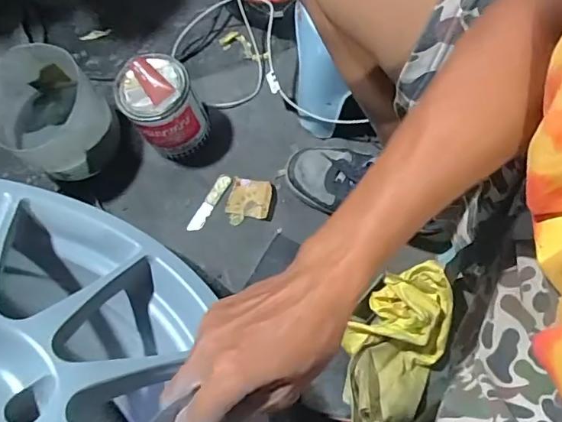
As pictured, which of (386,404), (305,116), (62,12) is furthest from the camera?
(62,12)

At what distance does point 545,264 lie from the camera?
12.30 inches

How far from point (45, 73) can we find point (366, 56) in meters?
0.529

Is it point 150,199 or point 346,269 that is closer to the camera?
point 346,269

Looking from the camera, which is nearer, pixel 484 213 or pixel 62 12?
pixel 484 213

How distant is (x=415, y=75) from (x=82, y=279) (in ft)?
1.325

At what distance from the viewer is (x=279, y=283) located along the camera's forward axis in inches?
12.83

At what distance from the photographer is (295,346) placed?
29.9 centimetres

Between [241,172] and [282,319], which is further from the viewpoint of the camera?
[241,172]

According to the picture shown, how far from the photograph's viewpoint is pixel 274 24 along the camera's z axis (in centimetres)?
80.6

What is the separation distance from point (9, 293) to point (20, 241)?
7.4 centimetres

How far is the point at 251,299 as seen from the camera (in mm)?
326

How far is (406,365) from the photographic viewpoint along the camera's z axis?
626 millimetres

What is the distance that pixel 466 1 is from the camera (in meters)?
0.359

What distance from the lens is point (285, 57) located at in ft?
2.691

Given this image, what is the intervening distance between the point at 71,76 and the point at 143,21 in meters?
0.195

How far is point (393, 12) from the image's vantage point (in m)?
0.408

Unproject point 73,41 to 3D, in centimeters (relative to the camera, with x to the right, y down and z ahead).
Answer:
(-37.1, -30.4, 88.4)

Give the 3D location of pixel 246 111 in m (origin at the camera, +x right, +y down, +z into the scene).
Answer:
(-0.058, -0.166, 0.810)

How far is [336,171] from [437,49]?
322 millimetres

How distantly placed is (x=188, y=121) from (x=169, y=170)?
0.108m

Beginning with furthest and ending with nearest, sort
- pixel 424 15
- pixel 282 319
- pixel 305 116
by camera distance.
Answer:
pixel 305 116
pixel 424 15
pixel 282 319

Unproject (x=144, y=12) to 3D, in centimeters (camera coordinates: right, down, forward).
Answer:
(-24.5, -35.8, 88.2)
